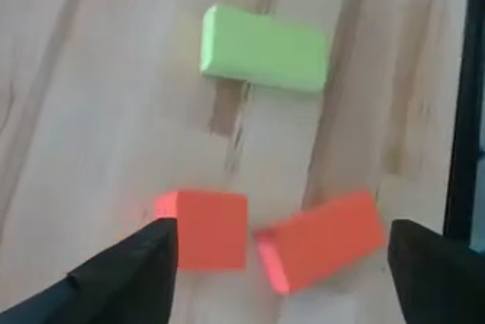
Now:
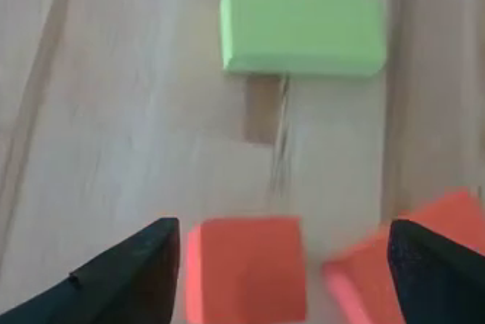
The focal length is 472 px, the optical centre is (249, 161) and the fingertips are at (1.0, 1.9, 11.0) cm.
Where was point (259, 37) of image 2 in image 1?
[233, 51]
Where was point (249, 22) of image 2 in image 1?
[226, 39]
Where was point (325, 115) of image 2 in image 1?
[273, 118]
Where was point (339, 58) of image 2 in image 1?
[290, 77]
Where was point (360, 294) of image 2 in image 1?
[281, 256]
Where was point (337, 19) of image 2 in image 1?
[294, 47]
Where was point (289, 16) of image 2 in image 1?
[258, 39]
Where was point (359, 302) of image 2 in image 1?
[279, 262]
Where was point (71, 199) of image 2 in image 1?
[70, 161]
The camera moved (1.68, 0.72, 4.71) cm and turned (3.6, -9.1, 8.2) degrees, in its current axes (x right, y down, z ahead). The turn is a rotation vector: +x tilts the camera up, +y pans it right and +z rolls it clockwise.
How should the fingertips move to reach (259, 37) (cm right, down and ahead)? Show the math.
Same point in image 1: (233, 51)
Lens distortion: small
Without the rotation = (233, 51) rotated by (-3.6, 9.1, -8.2) degrees = (294, 79)
Parallax in y = 79 − 37 = 42 px
Pixels from centre = 79 − 161 = -82 px
Depth = (focal length × move down − pixels from centre × move ahead) / parallax = (472 × 0.72 − (-82) × 4.71) / 42 = (339.84 − (-386.22)) / 42 = 726.06 / 42 = 17.3 cm
Right of the camera = (x − centre x) × depth / focal length = (259 − 249) × 17.3 / 472 = 0.4 cm
Down from the camera = (y − centre y) × depth / focal length = (37 − 161) × 17.3 / 472 = -4.5 cm
From the fingertips = (right, down, depth) − fingertips = (0.4, -4.5, 17.3) − (1.0, 1.9, 11.0) = (-0.6, -6.4, 6.3) cm
Would closing now pinch that exact spot? no
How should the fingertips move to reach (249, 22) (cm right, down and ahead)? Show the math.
Same point in image 1: (226, 39)
Lens distortion: small
Without the rotation = (226, 39) rotated by (-3.6, 9.1, -8.2) degrees = (286, 69)
Parallax in y = 69 − 22 = 47 px
Pixels from centre = 69 − 161 = -92 px
Depth = (focal length × move down − pixels from centre × move ahead) / parallax = (472 × 0.72 − (-92) × 4.71) / 47 = (339.84 − (-433.32)) / 47 = 773.16 / 47 = 16.5 cm
Right of the camera = (x − centre x) × depth / focal length = (249 − 249) × 16.5 / 472 = 0.0 cm
Down from the camera = (y − centre y) × depth / focal length = (22 − 161) × 16.5 / 472 = -4.9 cm
From the fingertips = (right, down, depth) − fingertips = (0.0, -4.9, 16.5) − (1.0, 1.9, 11.0) = (-1.0, -6.8, 5.5) cm
Would closing now pinch that exact spot? no
